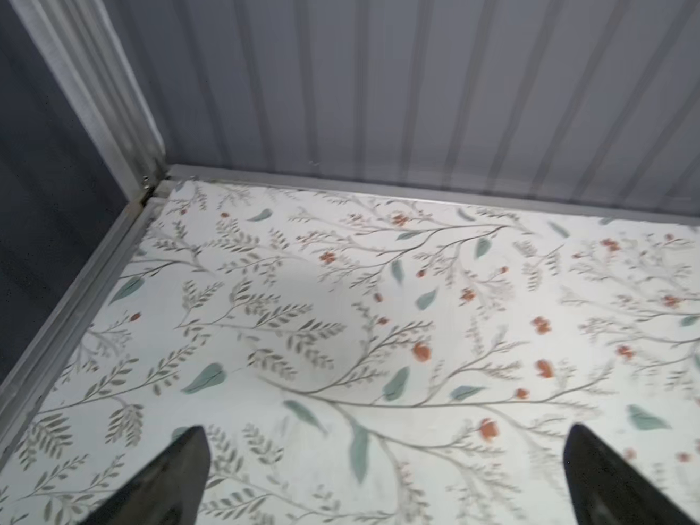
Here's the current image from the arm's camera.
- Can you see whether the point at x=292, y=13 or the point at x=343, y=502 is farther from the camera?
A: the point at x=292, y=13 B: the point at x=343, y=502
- A
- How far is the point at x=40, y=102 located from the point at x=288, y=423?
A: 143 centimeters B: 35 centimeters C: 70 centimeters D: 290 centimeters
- B
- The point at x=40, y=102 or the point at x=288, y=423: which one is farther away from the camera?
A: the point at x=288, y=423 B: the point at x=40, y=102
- B
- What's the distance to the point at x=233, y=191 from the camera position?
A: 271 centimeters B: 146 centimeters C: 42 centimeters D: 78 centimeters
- C
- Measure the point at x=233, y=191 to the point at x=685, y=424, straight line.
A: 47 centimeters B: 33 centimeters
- A
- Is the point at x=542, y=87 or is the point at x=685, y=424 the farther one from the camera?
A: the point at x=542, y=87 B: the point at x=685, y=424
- A
